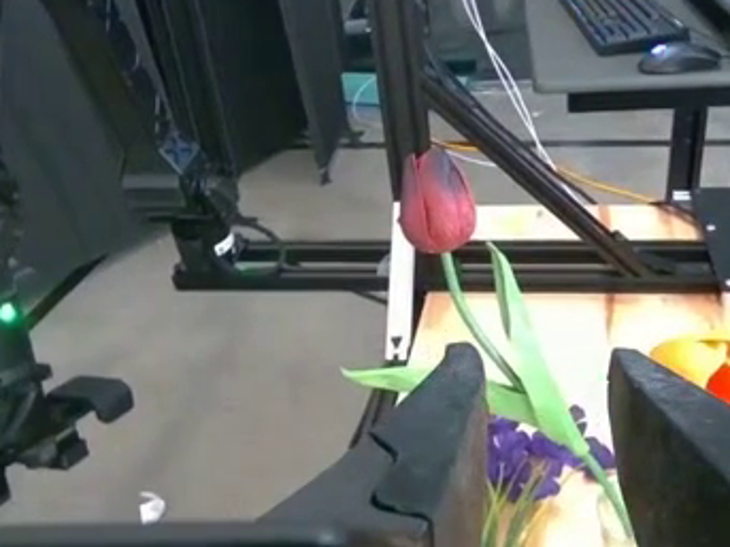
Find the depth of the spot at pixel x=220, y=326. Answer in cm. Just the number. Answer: 214.6
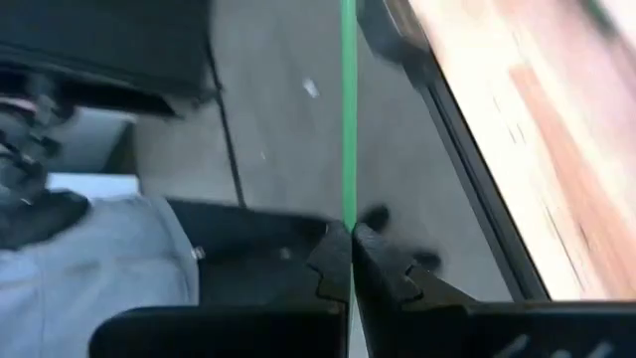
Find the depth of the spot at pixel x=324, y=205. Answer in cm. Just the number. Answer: 142.3
